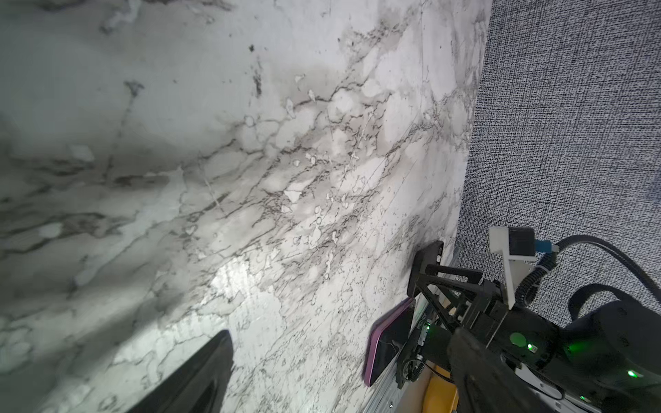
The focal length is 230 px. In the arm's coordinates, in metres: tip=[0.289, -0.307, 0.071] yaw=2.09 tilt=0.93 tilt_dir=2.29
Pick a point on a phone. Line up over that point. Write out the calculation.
Phone: at (391, 329)
Where the gripper would land: (249, 287)
Gap right in the image ≈ 0.178 m
Gap up in the image ≈ -0.151 m
Image right, in the arm's axes = (cos(yaw), sin(yaw)) = (cos(2.09), sin(2.09)) = (-0.496, 0.868)
Image up, in the arm's axes = (-sin(yaw), cos(yaw)) = (-0.868, -0.496)
Move = gap right * image right + gap up * image up = 0.178 * (-0.496, 0.868) + (-0.151) * (-0.868, -0.496) = (0.043, 0.229) m
Target = tip + move = (0.289, -0.307) + (0.043, 0.229) = (0.332, -0.078) m
Length of the move = sqrt(0.043^2 + 0.229^2) = 0.233 m
Lined up already (within 0.02 m)? 0.233 >= 0.02, so no
